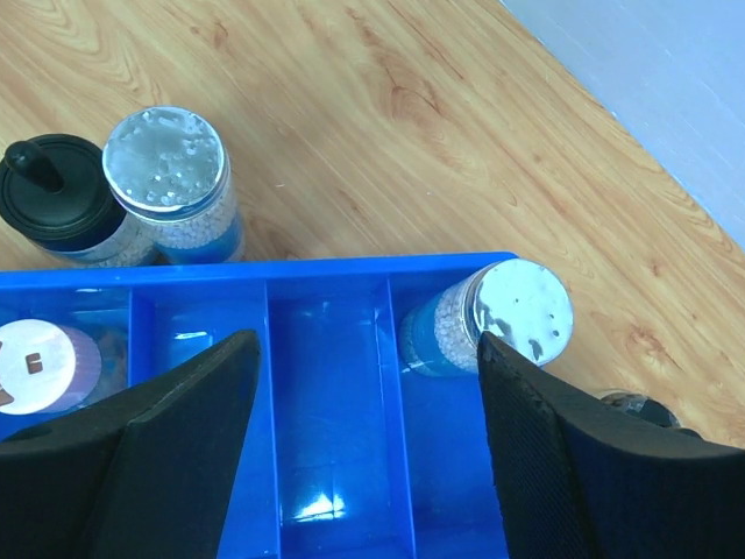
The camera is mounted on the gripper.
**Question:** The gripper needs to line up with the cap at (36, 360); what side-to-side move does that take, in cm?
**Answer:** 16.5 centimetres left

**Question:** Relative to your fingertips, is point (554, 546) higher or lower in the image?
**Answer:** Lower

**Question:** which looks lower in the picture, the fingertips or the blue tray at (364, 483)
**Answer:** The blue tray at (364, 483)

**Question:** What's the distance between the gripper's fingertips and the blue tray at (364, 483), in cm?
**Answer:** Approximately 25.6 centimetres

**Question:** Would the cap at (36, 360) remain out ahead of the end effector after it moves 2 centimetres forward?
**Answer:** Yep

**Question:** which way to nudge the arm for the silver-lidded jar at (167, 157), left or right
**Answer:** Left

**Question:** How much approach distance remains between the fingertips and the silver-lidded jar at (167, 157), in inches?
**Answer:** Approximately 4.7 inches

